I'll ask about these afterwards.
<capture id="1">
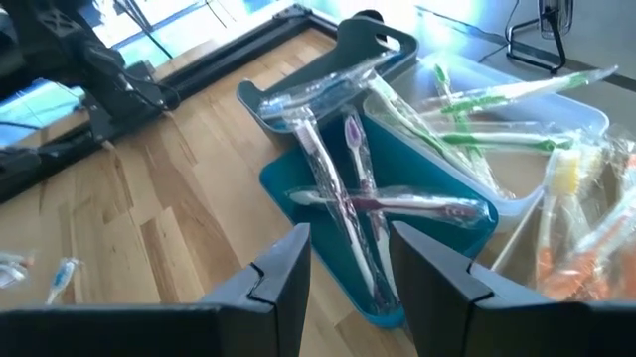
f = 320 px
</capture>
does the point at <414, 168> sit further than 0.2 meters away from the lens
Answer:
Yes
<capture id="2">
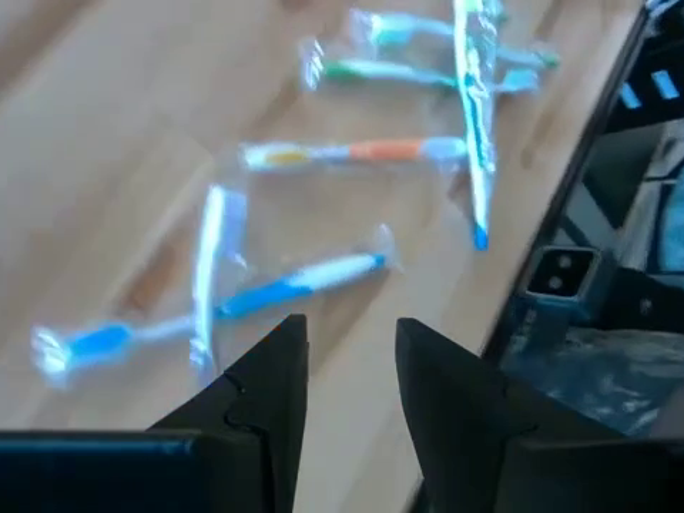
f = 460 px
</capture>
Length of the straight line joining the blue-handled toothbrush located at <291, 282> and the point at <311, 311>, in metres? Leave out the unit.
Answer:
0.024
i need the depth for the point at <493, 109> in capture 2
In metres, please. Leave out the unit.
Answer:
0.348
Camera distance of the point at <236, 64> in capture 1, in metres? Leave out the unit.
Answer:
0.584
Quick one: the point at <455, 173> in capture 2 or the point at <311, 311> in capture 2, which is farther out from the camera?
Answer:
point at <455, 173> in capture 2
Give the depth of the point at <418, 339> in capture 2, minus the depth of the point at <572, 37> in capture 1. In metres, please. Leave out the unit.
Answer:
-1.602
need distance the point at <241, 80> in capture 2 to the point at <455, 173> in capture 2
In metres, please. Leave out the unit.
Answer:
0.160
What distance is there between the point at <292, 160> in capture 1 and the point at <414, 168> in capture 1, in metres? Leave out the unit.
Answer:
0.120
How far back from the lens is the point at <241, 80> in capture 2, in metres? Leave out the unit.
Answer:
0.239
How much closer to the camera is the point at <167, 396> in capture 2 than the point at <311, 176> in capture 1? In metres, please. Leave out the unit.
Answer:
0.123
